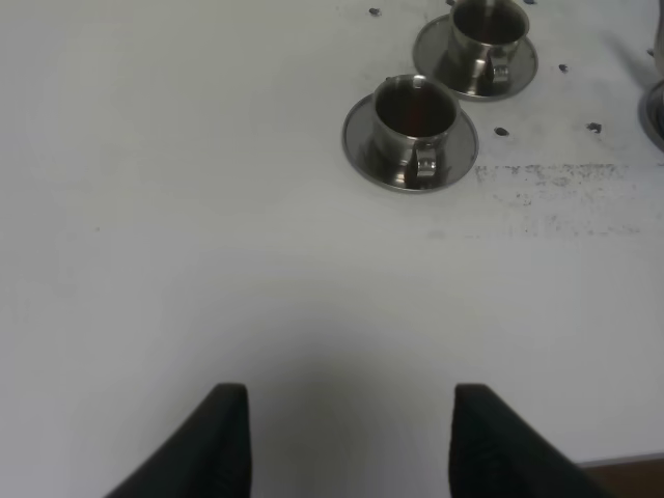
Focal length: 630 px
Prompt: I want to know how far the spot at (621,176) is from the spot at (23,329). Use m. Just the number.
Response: 0.408

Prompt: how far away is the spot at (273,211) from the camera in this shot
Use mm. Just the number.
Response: 424

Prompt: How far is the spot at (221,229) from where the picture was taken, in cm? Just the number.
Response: 41.4

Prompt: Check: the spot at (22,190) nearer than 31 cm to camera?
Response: No

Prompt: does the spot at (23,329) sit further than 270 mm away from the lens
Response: Yes

